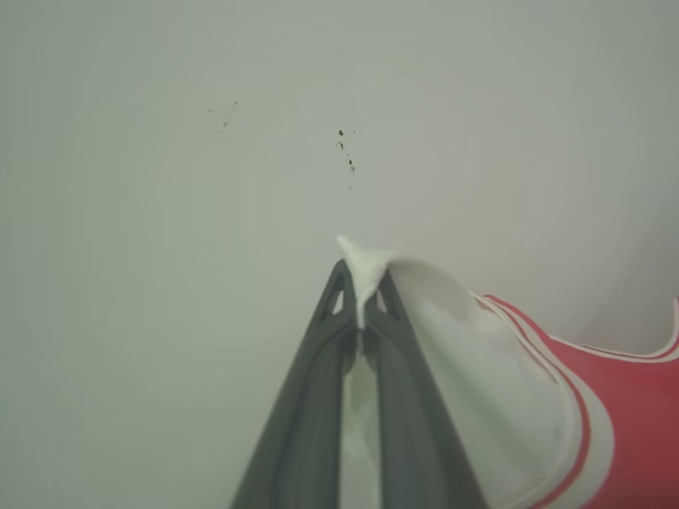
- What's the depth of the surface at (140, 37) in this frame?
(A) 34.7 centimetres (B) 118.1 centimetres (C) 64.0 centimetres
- A
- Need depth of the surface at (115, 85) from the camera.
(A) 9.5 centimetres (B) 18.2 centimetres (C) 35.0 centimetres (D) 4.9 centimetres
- C
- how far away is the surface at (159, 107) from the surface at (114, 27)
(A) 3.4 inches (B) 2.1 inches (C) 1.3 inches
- A
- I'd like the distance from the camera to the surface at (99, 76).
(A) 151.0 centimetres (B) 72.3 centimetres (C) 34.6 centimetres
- C
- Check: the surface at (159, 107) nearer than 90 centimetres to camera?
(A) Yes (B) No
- A
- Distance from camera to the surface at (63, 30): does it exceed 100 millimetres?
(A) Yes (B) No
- A
